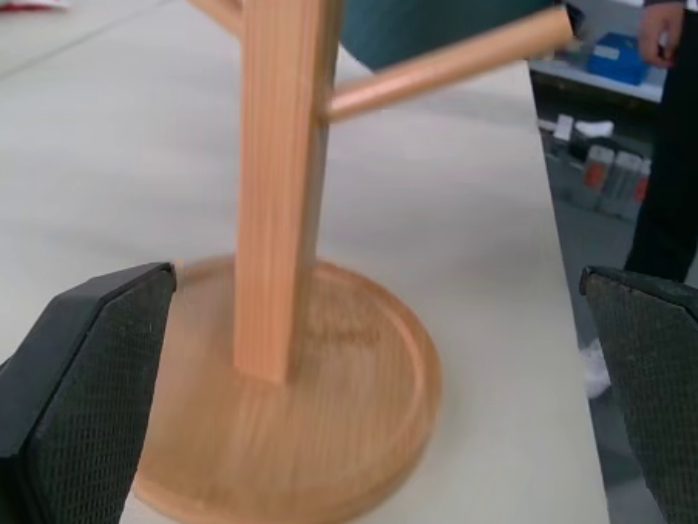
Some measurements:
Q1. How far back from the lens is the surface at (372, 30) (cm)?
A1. roughly 21.5 cm

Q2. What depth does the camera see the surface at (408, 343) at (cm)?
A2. roughly 24.0 cm

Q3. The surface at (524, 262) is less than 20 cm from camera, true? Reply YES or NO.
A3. NO

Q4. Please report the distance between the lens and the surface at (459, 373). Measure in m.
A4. roughly 0.248 m

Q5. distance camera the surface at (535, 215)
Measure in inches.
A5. roughly 14.6 in

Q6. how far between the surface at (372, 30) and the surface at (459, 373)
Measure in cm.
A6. roughly 13.6 cm

